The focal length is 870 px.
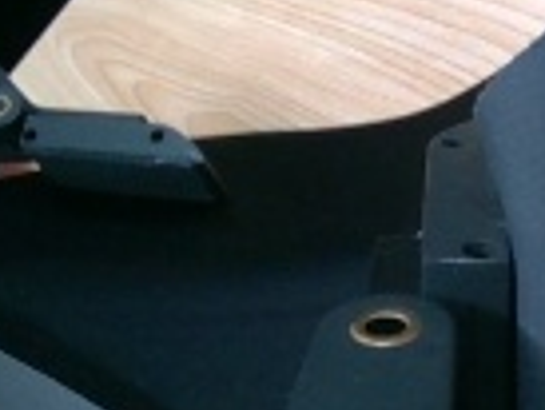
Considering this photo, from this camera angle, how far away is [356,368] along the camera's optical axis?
0.228 ft

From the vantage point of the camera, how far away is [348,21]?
0.34 metres

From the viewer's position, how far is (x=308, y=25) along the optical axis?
13.98 inches

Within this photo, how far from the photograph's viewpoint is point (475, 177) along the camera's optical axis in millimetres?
95

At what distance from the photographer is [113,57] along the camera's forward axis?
0.46m

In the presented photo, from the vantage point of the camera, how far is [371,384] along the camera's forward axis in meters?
0.07

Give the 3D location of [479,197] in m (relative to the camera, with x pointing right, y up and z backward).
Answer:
(0.022, 0.001, -0.090)

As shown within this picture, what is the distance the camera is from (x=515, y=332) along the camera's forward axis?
0.259ft

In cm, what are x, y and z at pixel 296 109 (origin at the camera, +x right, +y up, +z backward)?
(1.0, 3.6, -33.3)

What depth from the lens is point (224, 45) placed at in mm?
390

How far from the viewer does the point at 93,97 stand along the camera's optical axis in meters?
0.45
